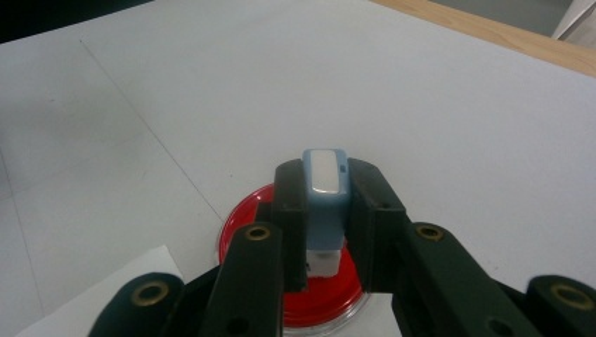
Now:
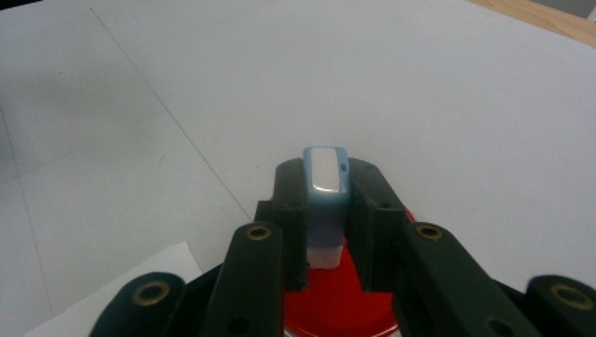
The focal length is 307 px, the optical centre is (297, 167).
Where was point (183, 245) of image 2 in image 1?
[163, 248]
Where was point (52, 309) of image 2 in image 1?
[43, 311]
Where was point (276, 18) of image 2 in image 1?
[251, 43]
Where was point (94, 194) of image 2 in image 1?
[83, 208]
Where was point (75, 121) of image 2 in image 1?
[65, 143]
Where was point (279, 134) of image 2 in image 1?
[251, 146]
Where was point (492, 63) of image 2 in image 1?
[446, 75]
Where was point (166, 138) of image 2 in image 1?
[149, 155]
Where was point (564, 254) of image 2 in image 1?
[502, 239]
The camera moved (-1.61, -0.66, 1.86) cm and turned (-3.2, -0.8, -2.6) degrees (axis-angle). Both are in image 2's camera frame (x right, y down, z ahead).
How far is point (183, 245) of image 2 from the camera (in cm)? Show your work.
Match in image 1: (163, 248)
Lens distortion: small
Without the rotation = (163, 248) rotated by (3.2, 0.8, 2.6) degrees = (167, 224)
Parallax in y = 224 − 245 = -21 px
Pixels from centre = 224 − 167 = 57 px
Depth = (focal length × move down − pixels from centre × move ahead) ÷ parallax = (307 × (-0.66) − 57 × 1.86) ÷ (-21) = (-202.62 − 106.02) ÷ (-21) = -308.64 ÷ (-21) = 14.7 cm
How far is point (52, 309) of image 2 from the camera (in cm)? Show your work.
Match in image 1: (43, 311)
Lens distortion: small
Without the rotation = (43, 311) rotated by (3.2, 0.8, 2.6) degrees = (50, 278)
Parallax in y = 278 − 309 = -31 px
Pixels from centre = 278 − 167 = 111 px
Depth = (focal length × move down − pixels from centre × move ahead) ÷ parallax = (307 × (-0.66) − 111 × 1.86) ÷ (-31) = (-202.62 − 206.46) ÷ (-31) = -409.08 ÷ (-31) = 13.2 cm
